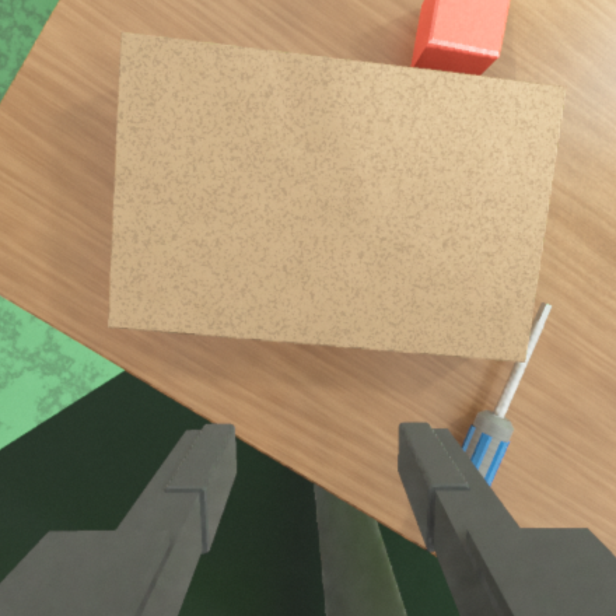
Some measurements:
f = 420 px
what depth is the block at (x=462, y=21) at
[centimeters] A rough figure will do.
18
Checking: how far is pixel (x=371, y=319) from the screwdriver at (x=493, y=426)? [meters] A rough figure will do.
0.09
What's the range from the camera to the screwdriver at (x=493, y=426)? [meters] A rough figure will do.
0.22
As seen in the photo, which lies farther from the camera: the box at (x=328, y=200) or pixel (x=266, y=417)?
pixel (x=266, y=417)
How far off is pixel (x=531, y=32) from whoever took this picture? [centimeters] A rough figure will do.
21
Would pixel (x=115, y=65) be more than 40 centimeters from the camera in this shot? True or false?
False
